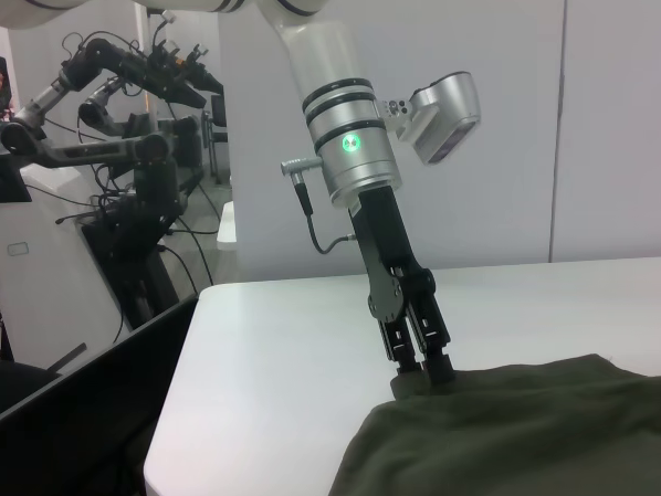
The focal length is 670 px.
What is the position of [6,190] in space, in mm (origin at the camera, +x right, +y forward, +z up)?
(-843, 1761, 149)

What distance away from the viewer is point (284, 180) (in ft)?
2.742

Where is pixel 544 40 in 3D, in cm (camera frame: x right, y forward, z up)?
(24.9, 79.1, 24.3)

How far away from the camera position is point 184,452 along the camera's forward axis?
471 mm

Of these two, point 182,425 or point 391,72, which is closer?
point 182,425

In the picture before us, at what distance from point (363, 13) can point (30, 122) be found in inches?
40.00

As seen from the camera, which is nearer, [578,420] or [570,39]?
[578,420]

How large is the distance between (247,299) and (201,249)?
1.366 m

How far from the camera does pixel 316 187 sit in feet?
2.753

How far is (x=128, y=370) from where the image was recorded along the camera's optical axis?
68.8cm

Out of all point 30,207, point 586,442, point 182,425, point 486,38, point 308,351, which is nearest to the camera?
point 586,442

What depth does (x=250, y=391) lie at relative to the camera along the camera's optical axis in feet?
1.818

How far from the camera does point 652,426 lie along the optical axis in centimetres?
44.8

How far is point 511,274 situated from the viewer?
81.3 centimetres

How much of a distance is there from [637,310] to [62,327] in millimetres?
1618

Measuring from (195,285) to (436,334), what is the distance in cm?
165.2

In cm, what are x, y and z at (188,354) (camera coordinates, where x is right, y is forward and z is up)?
(-13.4, 63.4, -10.0)

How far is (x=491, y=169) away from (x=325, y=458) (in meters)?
0.492

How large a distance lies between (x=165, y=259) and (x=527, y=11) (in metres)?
1.486

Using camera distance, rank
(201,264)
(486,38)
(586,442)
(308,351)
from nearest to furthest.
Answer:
(586,442), (308,351), (486,38), (201,264)

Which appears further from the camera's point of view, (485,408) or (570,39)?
(570,39)

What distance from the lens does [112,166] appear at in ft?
5.454

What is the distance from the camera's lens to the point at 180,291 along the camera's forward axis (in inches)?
81.77
